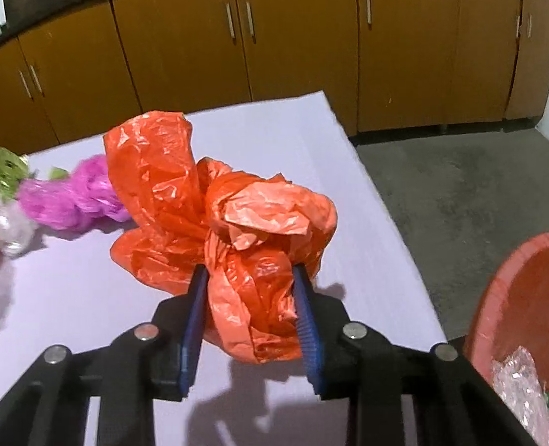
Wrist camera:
Q1. Point to the green wrapper, then give the depth in centimeters. Write 'N/A' for anything that's not in the picture.
A1. 6,167, 28.4 cm

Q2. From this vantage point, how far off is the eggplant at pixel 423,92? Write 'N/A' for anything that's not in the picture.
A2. N/A

Q3. From point 254,270, how far is the big orange plastic bag at pixel 223,222? Write 'N/A' for anything that's not in the picture.
A3. Looks like 2.0 cm.

